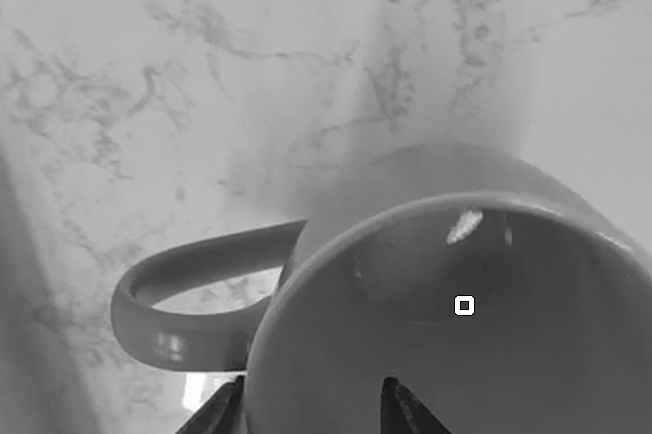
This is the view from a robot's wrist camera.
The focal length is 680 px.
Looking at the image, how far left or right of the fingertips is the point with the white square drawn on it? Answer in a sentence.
It's 4.9 centimetres right.
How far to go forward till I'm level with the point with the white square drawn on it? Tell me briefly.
6.2 centimetres forward.
